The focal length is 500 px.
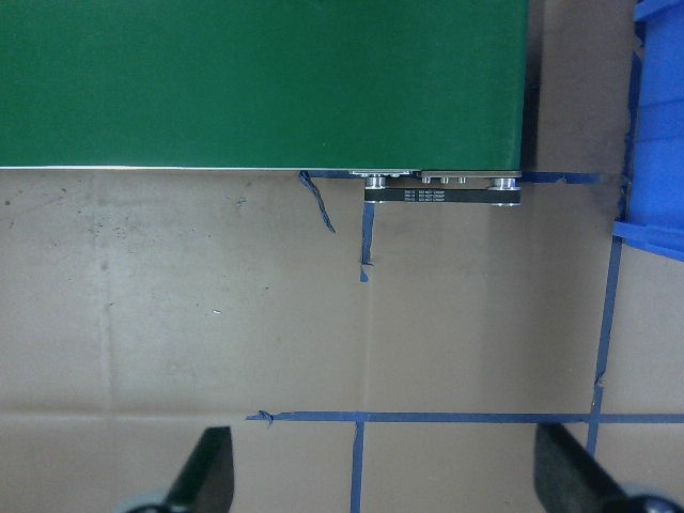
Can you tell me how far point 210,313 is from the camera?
0.474 m

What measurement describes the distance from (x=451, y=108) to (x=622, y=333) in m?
0.291

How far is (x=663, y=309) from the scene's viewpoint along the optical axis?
0.486 m

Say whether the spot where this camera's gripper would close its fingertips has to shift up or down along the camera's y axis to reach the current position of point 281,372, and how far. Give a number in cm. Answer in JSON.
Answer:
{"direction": "down", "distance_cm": 5.6}

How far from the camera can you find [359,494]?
20.06 inches

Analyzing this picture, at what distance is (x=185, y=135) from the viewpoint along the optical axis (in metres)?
0.378

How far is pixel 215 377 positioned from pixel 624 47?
1.600 ft

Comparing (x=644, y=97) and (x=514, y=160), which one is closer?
(x=514, y=160)

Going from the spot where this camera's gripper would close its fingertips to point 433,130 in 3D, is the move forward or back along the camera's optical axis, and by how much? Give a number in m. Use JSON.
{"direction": "forward", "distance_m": 0.223}

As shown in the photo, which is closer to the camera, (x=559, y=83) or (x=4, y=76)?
(x=4, y=76)

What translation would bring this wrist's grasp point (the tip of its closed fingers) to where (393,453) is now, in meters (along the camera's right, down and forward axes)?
(0.038, 0.142, 0.343)

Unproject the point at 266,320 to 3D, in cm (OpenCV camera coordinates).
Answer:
(-7.4, 6.1, 47.7)

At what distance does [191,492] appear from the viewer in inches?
4.37

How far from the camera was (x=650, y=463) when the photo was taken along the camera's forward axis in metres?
0.513

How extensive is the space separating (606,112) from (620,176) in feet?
0.199

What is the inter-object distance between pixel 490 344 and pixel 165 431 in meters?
0.332

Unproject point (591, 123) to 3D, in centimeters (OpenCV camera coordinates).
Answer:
(22.6, -12.2, 45.4)

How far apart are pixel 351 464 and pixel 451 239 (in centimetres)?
24.8

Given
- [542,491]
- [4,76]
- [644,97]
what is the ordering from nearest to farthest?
[542,491], [4,76], [644,97]

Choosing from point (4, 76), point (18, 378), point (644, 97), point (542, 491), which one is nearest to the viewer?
point (542, 491)

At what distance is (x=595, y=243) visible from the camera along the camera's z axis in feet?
1.552

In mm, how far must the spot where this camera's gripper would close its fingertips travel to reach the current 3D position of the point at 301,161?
263

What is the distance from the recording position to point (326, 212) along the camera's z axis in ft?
1.513

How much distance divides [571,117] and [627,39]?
0.083 metres

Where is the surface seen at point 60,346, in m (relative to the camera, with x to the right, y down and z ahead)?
(-0.272, 0.087, 0.475)

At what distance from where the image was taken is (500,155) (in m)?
0.388
